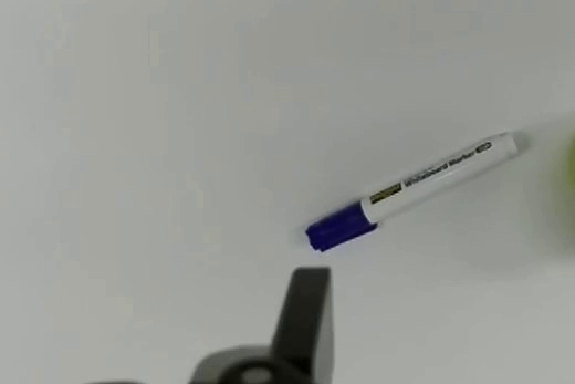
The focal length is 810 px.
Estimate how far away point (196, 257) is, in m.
0.493
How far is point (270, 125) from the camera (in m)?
0.458
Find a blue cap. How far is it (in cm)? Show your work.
Location: (346, 222)
Endpoints: (310, 243), (364, 216)
Span in pixels = sqrt((364 - 310)^2 + (243 - 216)^2) = 60 px
True span ≈ 3.6 cm
Distance from the camera = focal length * true span / span in pixels = 810 * 3.6 / 60 = 48.6 cm
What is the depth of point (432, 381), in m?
0.535
